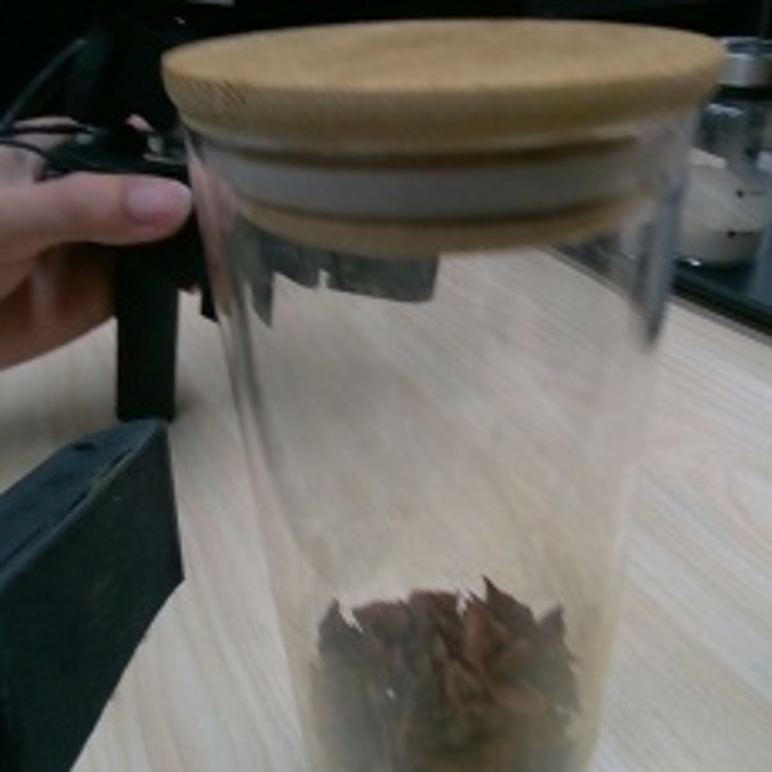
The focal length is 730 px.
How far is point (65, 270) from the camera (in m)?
0.256
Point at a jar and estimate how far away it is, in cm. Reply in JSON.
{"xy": [441, 159], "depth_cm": 7.2}
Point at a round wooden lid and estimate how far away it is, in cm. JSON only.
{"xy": [454, 105], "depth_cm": 6.8}
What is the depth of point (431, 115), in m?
0.069
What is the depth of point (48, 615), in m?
0.064
